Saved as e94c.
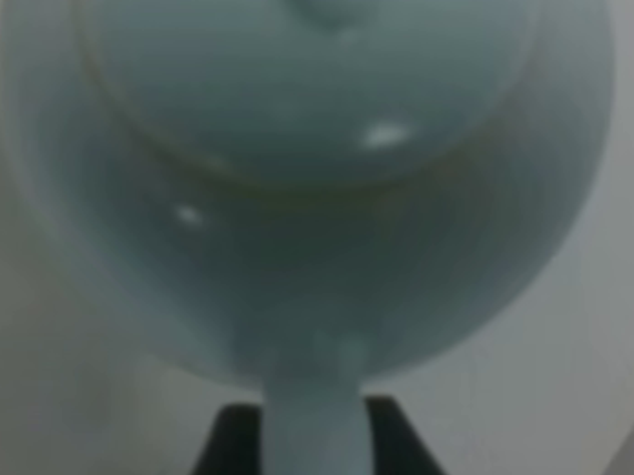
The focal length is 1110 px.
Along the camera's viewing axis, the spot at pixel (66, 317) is 234mm out.
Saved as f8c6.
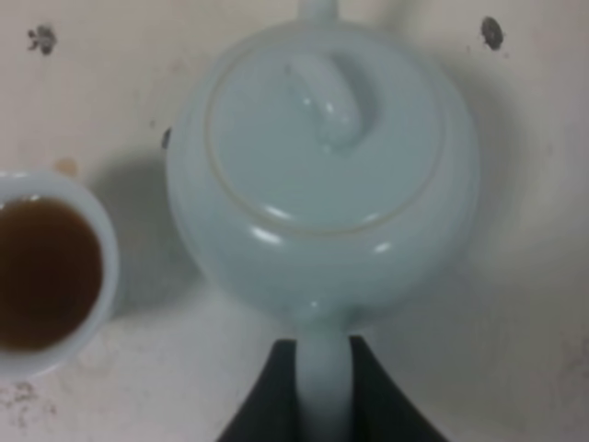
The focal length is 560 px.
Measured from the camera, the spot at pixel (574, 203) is 184mm away.
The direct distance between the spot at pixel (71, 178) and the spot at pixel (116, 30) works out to 58mm.
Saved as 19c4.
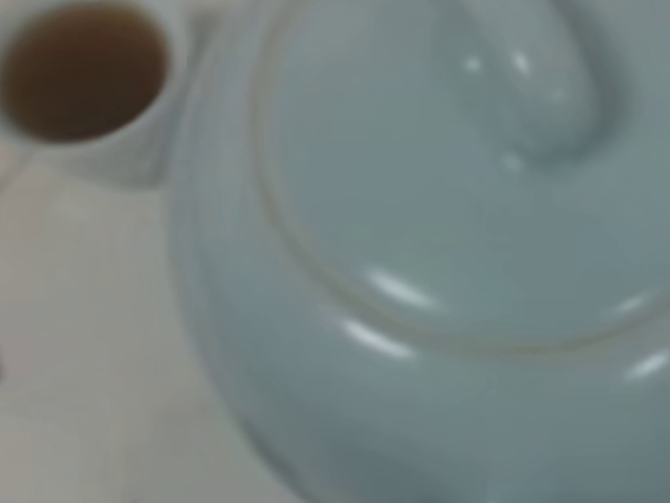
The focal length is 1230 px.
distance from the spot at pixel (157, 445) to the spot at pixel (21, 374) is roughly 42mm
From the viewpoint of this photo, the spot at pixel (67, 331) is 332mm away.
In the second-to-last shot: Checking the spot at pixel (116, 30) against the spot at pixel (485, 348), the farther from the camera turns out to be the spot at pixel (116, 30).
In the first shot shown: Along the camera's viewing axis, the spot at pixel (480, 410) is 346mm out.
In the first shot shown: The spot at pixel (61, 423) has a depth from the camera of 245mm.
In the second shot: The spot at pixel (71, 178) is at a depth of 203mm.
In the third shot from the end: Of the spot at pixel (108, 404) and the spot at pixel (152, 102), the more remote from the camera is the spot at pixel (108, 404).
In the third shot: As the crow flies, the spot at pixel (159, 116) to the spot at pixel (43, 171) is 57mm.
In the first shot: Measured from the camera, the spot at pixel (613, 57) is 301mm away.
